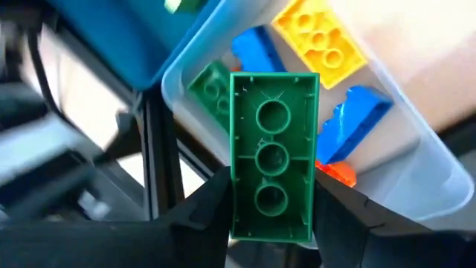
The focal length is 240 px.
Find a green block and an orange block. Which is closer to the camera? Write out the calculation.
Green block: at (273, 97), depth ≈ 8.8 cm
Orange block: at (339, 170), depth ≈ 20.9 cm
Compare the depths: 8.8 < 20.9
Answer: green block
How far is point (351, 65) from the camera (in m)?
0.162
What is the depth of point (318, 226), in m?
0.085
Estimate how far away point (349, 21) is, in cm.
17.6
